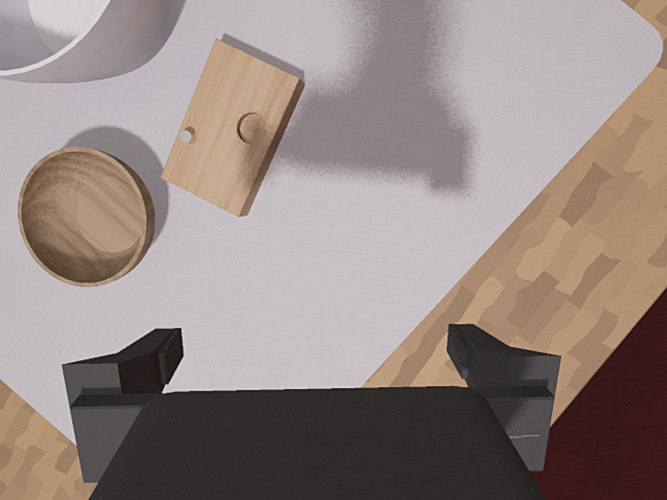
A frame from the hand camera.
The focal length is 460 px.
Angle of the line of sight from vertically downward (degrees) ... 11
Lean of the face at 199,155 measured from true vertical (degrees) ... 90
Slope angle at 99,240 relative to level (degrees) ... 0
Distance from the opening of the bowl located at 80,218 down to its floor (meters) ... 0.03
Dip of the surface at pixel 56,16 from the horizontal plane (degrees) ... 0
